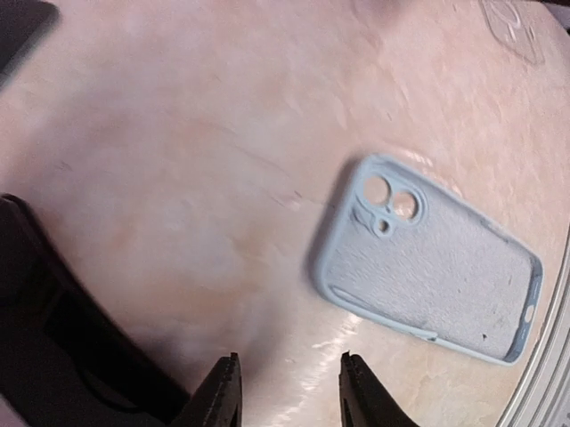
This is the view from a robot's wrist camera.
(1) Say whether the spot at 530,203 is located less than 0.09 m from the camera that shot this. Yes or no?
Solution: no
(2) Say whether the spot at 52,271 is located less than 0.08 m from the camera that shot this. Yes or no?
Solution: no
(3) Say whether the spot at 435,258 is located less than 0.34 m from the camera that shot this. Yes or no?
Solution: yes
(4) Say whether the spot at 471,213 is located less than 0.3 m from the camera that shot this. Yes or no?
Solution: yes
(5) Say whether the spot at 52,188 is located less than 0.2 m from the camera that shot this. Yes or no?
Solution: yes
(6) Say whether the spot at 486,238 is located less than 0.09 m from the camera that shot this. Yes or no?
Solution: no
